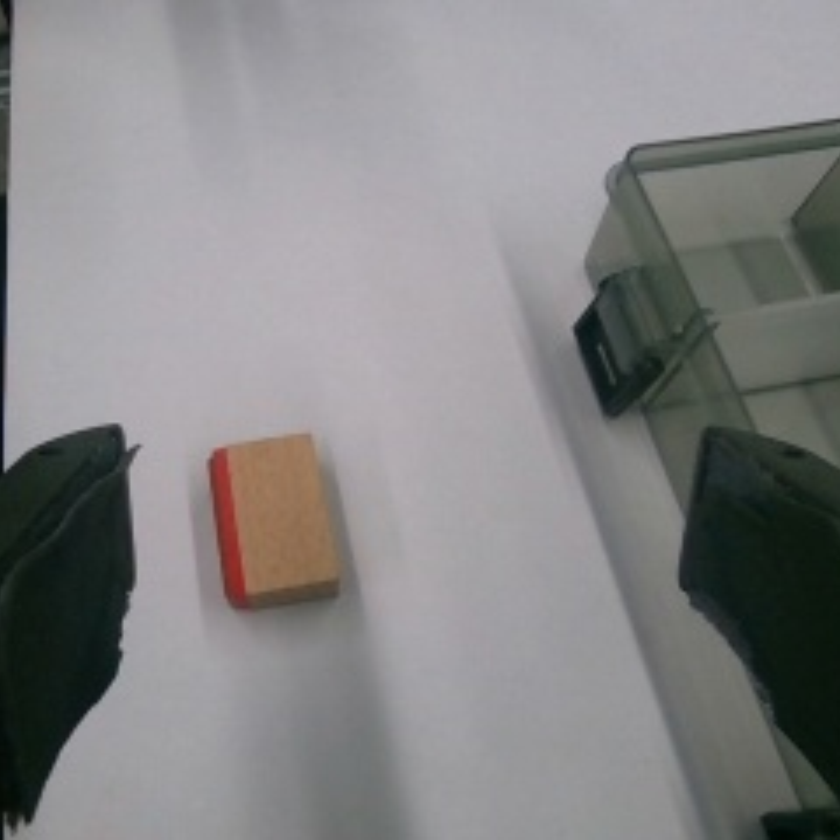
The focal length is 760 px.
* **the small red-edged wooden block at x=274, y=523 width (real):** 1 in
